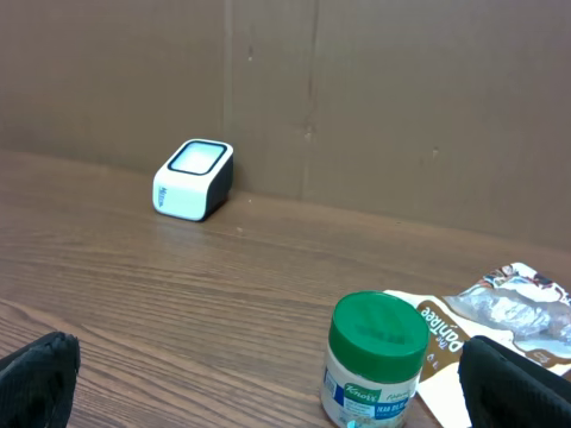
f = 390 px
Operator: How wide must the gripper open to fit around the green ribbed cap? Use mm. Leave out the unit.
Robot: 61
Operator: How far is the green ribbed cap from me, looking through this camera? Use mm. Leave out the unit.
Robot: 256
